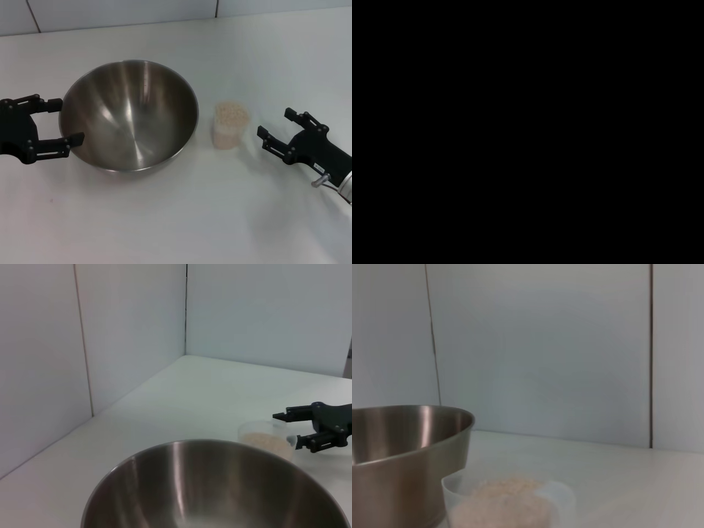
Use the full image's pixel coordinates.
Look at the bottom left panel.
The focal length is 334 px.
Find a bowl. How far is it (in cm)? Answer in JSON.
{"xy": [221, 484], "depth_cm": 38.6}
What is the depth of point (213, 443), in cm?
38.4
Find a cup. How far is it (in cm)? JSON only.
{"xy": [267, 440], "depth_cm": 44.0}
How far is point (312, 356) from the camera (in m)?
0.79
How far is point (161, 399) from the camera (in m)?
0.68
